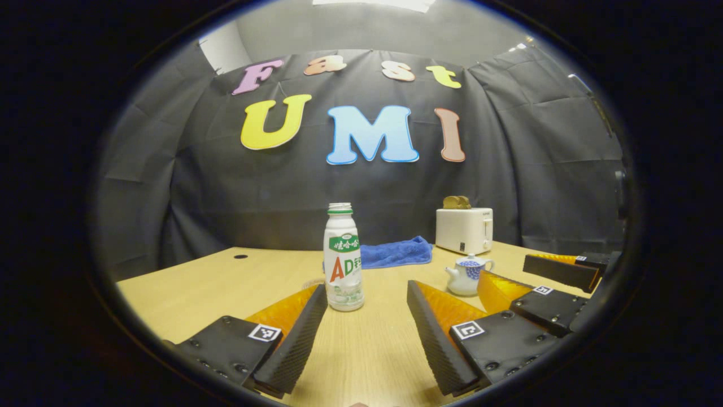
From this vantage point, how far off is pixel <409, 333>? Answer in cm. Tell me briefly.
The distance between the lens and pixel <409, 333> is 17.8 cm.
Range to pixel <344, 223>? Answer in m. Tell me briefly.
The z-distance from the camera to pixel <344, 223> is 0.253 m.
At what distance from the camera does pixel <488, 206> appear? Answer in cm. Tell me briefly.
The estimated depth of pixel <488, 206> from the camera is 64.7 cm.
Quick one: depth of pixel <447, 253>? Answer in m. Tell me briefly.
The range from the camera to pixel <447, 253> is 0.523 m.
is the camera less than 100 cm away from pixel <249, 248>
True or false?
True.
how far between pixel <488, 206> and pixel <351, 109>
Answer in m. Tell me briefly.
distance from pixel <488, 206> to pixel <351, 109> is roughly 0.759 m
